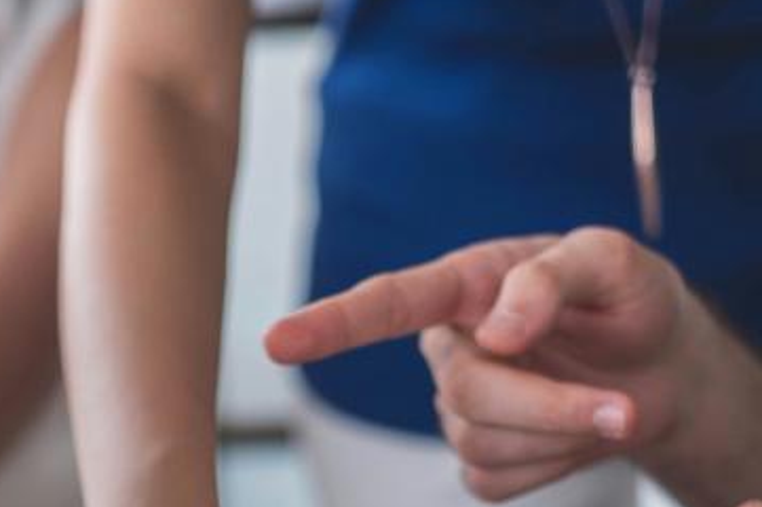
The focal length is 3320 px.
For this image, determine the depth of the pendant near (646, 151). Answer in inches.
51.6 inches
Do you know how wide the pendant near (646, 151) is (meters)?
0.009 meters
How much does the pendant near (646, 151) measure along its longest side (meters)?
0.068 meters
